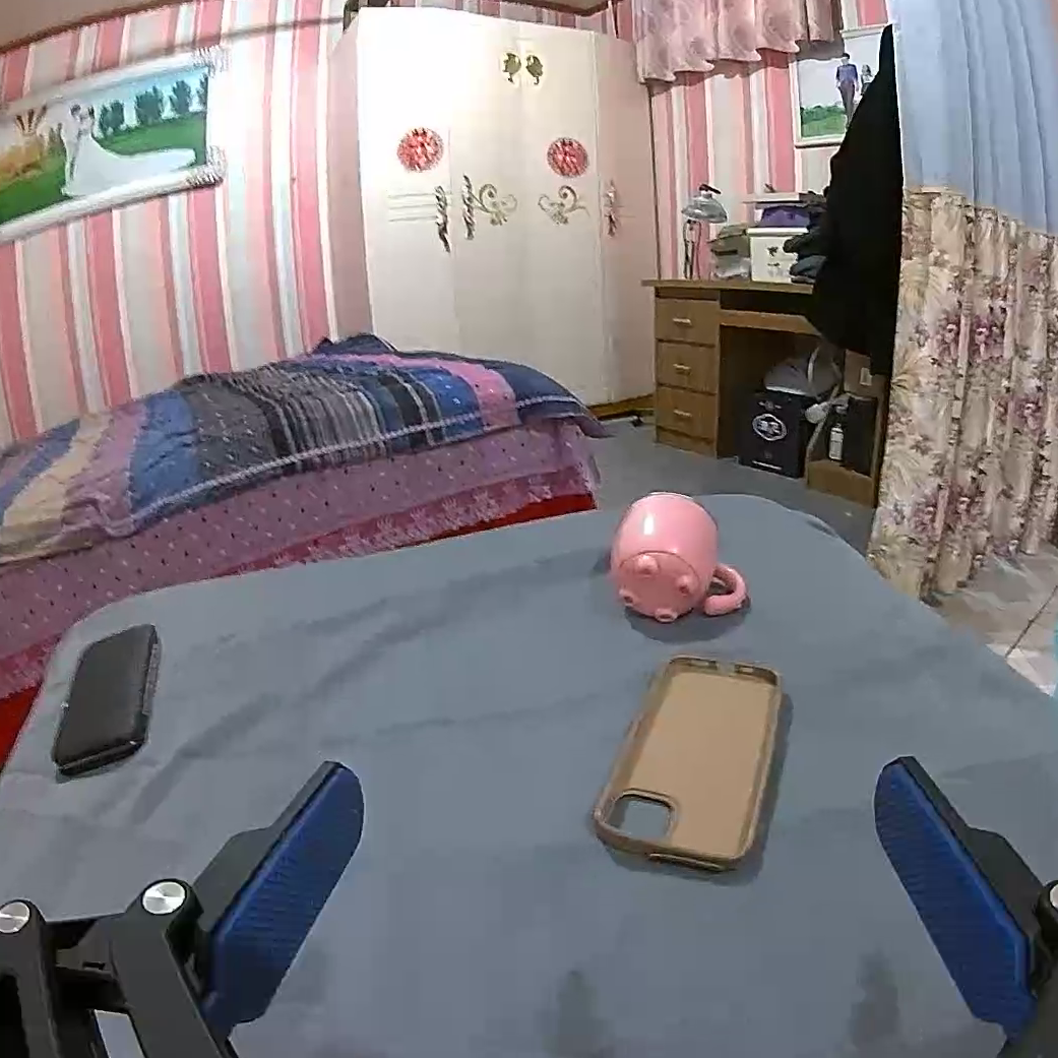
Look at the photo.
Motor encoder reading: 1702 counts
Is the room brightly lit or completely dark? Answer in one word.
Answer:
Bright
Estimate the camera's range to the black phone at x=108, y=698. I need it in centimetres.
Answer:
34.0
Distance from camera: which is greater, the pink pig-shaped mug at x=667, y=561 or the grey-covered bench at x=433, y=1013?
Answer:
pink pig-shaped mug
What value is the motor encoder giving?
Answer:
The motor encoder reads 1702 counts.
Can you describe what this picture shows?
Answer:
A gripper is held over a grey cloth-covered surface with a pink mug, a tan phone case and a dark rectangular object, in a bedroom with a bed, a wardrobe and a desk.
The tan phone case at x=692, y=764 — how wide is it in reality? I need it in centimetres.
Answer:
8.4
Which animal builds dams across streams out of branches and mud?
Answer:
The beaver
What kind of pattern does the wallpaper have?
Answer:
Vertical pink and white stripes
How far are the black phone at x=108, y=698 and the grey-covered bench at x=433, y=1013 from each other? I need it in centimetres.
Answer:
33.8
